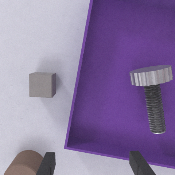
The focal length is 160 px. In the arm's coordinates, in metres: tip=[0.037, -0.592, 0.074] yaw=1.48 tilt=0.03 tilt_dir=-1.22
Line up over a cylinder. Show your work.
Cylinder: pixel (25, 163)
Going straight down, the gripper lands at: (90, 128)
Error right in the image: about -0.088 m
Error up in the image: about -0.036 m
Image right, in the arm's axes = (cos(yaw), sin(yaw)) = (cos(1.48), sin(1.48)) = (0.091, 0.996)
Image up, in the arm's axes = (-sin(yaw), cos(yaw)) = (-0.996, 0.091)
Move = error right * image right + error up * image up = -0.088 * (0.091, 0.996) + (-0.036) * (-0.996, 0.091) = (0.028, -0.091) m
Goal = tip + move = (0.037, -0.592) + (0.028, -0.091) = (0.065, -0.683) m
Distance to move = sqrt(0.028^2 + (-0.091)^2) = 0.095 m
Lined up already (within 0.02 m)? 0.095 >= 0.02, so no
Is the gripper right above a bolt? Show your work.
Bolt: pixel (153, 92)
Going straight down, the gripper lands at: (90, 128)
Error right in the image: about 0.076 m
Error up in the image: about 0.059 m
Image right, in the arm's axes = (cos(yaw), sin(yaw)) = (cos(1.48), sin(1.48)) = (0.091, 0.996)
Image up, in the arm's axes = (-sin(yaw), cos(yaw)) = (-0.996, 0.091)
Move = error right * image right + error up * image up = 0.076 * (0.091, 0.996) + 0.059 * (-0.996, 0.091) = (-0.052, 0.081) m
Goal = tip + move = (0.037, -0.592) + (-0.052, 0.081) = (-0.015, -0.511) m
Distance to move = sqrt((-0.052)^2 + 0.081^2) = 0.096 m
Lined up (within 0.02 m)? 0.096 >= 0.02, so no
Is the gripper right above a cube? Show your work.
Cube: pixel (42, 84)
Going straight down, the gripper lands at: (90, 128)
Error right in the image: about -0.060 m
Error up in the image: about 0.071 m
Image right, in the arm's axes = (cos(yaw), sin(yaw)) = (cos(1.48), sin(1.48)) = (0.091, 0.996)
Image up, in the arm's axes = (-sin(yaw), cos(yaw)) = (-0.996, 0.091)
Move = error right * image right + error up * image up = -0.060 * (0.091, 0.996) + 0.071 * (-0.996, 0.091) = (-0.076, -0.053) m
Goal = tip + move = (0.037, -0.592) + (-0.076, -0.053) = (-0.039, -0.645) m
Distance to move = sqrt((-0.076)^2 + (-0.053)^2) = 0.093 m
Lined up (within 0.02 m)? 0.093 >= 0.02, so no
